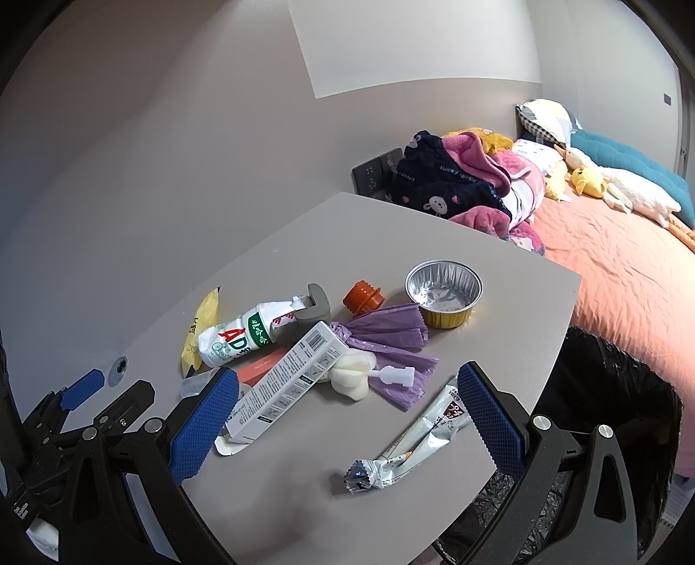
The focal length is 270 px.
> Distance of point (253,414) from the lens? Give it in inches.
~8.3 inches
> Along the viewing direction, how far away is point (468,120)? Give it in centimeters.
~78.6 centimeters
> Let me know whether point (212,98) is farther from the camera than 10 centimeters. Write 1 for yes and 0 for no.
1
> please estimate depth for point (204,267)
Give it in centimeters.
~43.3 centimeters
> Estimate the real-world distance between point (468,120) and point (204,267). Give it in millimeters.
~1012 millimeters
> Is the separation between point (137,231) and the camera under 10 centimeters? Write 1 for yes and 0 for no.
0
